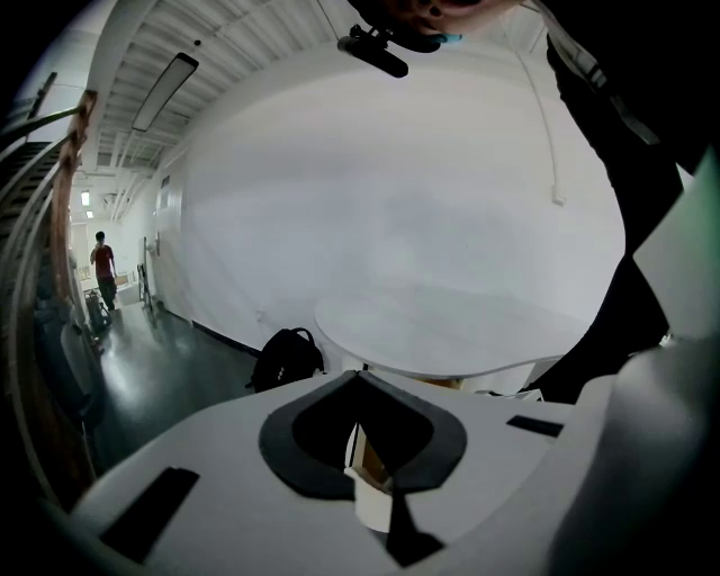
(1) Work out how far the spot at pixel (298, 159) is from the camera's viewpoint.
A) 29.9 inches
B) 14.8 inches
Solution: A
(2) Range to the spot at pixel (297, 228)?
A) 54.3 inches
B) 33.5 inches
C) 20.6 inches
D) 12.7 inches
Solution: B
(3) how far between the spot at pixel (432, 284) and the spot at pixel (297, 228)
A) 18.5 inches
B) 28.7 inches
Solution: B
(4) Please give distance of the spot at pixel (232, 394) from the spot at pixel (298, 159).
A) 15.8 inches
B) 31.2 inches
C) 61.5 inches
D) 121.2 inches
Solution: C
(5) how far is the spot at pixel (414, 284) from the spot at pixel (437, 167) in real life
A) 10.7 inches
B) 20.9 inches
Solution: B
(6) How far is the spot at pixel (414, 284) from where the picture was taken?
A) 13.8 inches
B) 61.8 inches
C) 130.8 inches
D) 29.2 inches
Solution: D
